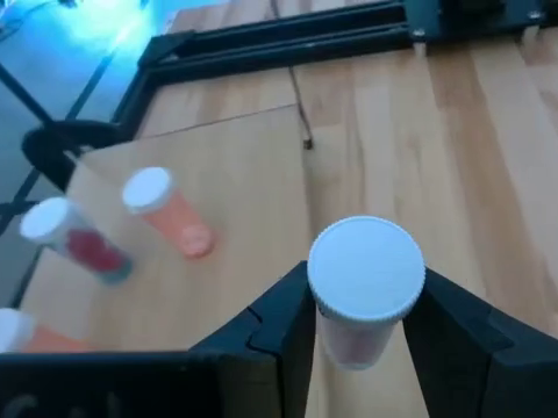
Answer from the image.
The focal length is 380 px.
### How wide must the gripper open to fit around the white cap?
0.026 meters

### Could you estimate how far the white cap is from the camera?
0.084 meters

